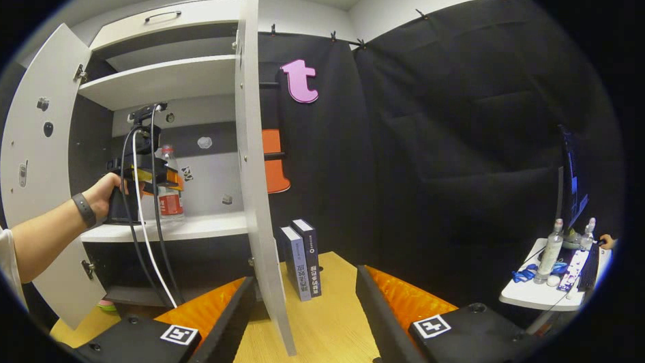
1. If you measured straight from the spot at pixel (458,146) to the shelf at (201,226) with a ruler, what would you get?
94.6 centimetres.
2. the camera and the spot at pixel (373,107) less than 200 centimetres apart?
Yes.
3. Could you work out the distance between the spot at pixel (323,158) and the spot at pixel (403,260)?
71.9 centimetres.
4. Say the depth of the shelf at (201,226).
44.6 centimetres.
